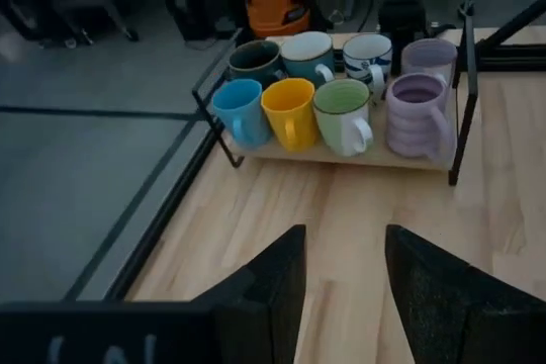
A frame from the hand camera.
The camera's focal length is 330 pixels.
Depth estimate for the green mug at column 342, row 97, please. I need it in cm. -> about 51.1 cm
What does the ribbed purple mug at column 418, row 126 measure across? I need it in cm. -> about 8.7 cm
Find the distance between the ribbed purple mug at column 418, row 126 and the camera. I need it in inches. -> about 18.4 in
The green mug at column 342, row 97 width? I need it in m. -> about 0.076 m
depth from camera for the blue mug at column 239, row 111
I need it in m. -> about 0.525 m
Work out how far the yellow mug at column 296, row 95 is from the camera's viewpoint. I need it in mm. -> about 566 mm
